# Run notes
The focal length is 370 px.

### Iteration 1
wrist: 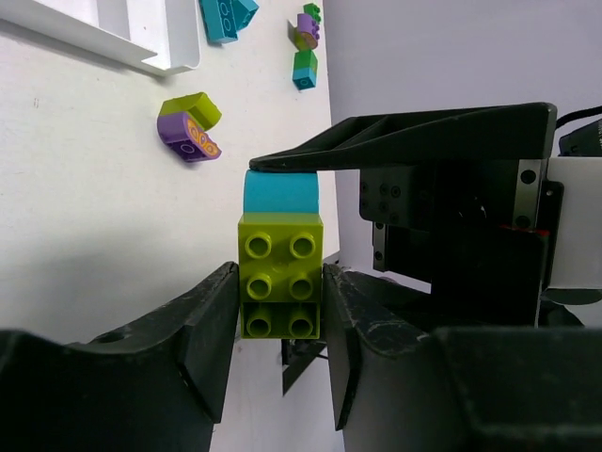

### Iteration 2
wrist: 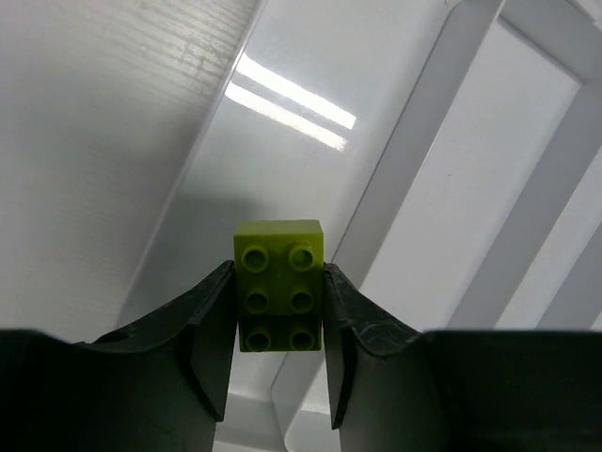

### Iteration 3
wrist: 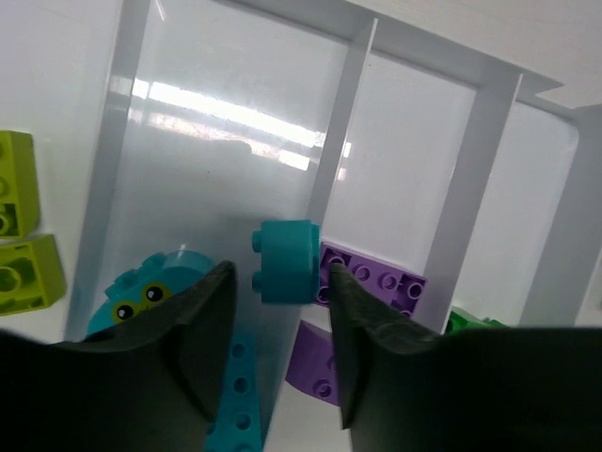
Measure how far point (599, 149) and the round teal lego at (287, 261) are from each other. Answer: 20.9cm
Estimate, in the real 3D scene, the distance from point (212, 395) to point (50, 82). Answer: 16.1cm
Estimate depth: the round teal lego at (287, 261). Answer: 13.6cm
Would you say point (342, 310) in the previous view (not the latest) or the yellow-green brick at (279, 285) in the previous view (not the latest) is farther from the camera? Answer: the yellow-green brick at (279, 285) in the previous view (not the latest)
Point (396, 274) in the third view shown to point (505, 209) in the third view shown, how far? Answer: 8.9cm
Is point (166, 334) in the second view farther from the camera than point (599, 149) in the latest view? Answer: no
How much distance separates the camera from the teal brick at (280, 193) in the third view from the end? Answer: 16.1cm
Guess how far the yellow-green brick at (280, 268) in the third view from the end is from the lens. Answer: 14.1cm
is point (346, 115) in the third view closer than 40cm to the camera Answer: yes
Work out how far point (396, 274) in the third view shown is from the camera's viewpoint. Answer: 19.9cm
